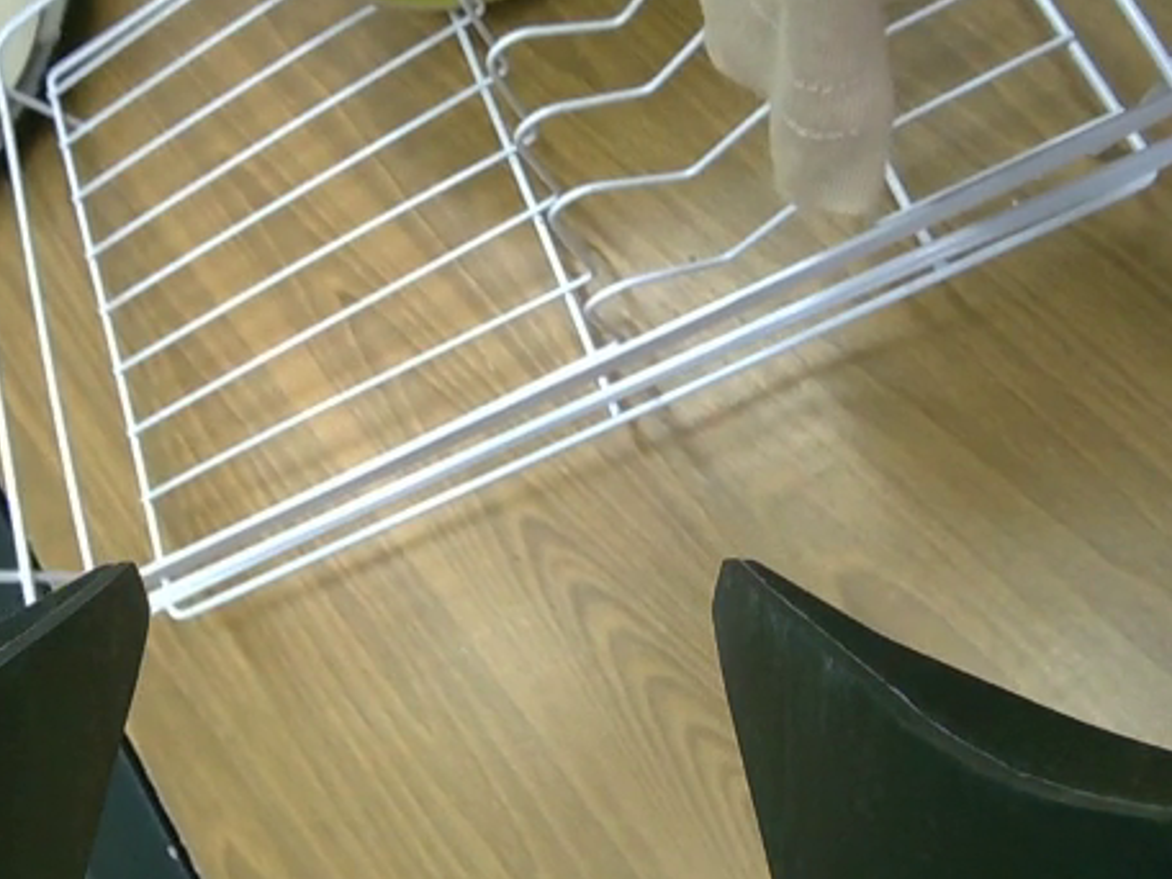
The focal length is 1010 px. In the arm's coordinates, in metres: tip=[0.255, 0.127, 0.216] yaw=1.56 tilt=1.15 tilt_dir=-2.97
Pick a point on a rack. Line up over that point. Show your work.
Rack: pixel (499, 304)
Going straight down, the gripper lands at: (684, 650)
Gap right in the image: about -0.059 m
Gap up in the image: about 0.130 m
Image right, in the arm's axes = (cos(yaw), sin(yaw)) = (cos(1.56), sin(1.56)) = (0.011, 1.000)
Image up, in the arm's axes = (-sin(yaw), cos(yaw)) = (-1.000, 0.011)
Move = gap right * image right + gap up * image up = -0.059 * (0.011, 1.000) + 0.130 * (-1.000, 0.011) = (-0.131, -0.058) m
New position = tip + move = (0.255, 0.127) + (-0.131, -0.058) = (0.124, 0.069) m
Distance to move = sqrt((-0.131)^2 + (-0.058)^2) = 0.143 m
Already lined up (within 0.02 m)? 0.143 >= 0.02, so no
